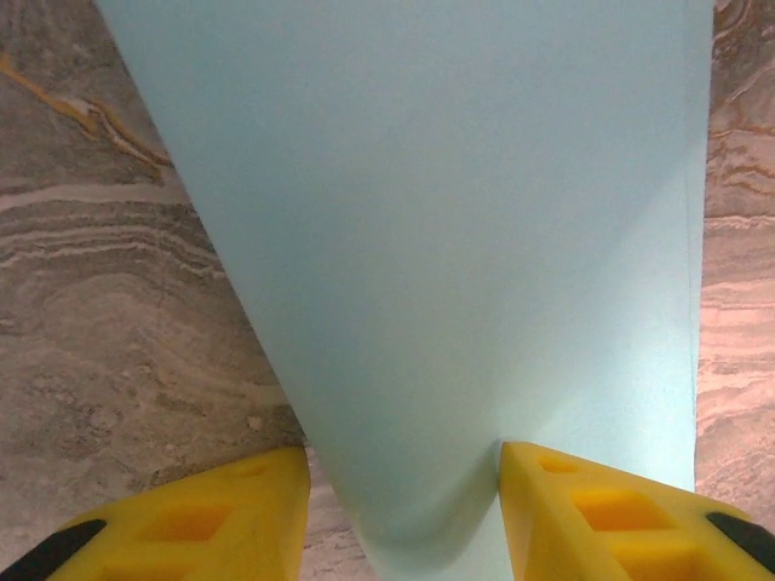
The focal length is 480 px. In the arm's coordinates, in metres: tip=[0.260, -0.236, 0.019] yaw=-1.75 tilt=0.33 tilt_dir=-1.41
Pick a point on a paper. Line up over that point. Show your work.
Paper: at (461, 241)
Spot straight below the gripper: (400, 469)
Error right in the picture ≈ 0.011 m
Error up in the picture ≈ 0.045 m
Picture right, in the arm's axes = (cos(yaw), sin(yaw)) = (cos(-1.75), sin(-1.75)) = (-0.178, -0.984)
Picture up, in the arm's axes = (-sin(yaw), cos(yaw)) = (0.984, -0.178)
Move = error right × picture right + error up × picture up = 0.011 × (-0.178, -0.984) + 0.045 × (0.984, -0.178) = (0.042, -0.019) m
Goal = tip + move = (0.260, -0.236) + (0.042, -0.019) = (0.302, -0.255) m
Distance to move = √(0.042² + (-0.019)²) = 0.046 m
Already lined up (within 0.02 m)? 0.046 ≥ 0.02, so no
